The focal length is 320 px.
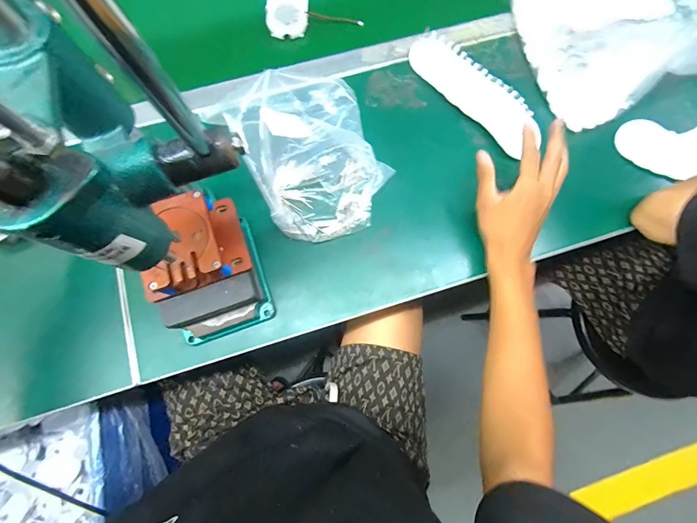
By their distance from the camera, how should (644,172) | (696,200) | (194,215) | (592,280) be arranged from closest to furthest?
(194,215), (696,200), (644,172), (592,280)

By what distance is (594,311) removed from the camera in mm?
663

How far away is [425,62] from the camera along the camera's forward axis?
47.4 centimetres

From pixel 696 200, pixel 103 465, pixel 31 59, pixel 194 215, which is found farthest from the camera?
pixel 103 465

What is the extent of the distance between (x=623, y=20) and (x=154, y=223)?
0.624 m

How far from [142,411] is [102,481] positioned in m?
0.143

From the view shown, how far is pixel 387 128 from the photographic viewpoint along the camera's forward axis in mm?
475

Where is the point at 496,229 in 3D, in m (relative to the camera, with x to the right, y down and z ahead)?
(0.178, -0.039, 0.390)

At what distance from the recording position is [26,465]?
2.267 ft

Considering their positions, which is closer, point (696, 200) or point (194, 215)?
point (194, 215)

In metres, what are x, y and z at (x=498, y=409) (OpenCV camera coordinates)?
(0.170, 0.168, 0.366)

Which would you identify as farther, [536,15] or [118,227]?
[536,15]

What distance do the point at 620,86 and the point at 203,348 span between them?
659 millimetres

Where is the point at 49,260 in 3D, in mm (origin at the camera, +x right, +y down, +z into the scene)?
(-380, -1, 412)

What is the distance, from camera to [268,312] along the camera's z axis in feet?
1.320

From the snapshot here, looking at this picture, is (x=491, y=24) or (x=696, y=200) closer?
(x=696, y=200)

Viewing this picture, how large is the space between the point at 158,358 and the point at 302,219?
247mm

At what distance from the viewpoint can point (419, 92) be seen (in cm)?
47.8

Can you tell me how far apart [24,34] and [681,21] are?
0.655 meters

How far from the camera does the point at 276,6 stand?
18.95 inches

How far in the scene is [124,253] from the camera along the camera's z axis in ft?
0.682

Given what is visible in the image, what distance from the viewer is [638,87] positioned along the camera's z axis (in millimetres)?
443

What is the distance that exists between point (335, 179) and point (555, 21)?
40.8cm
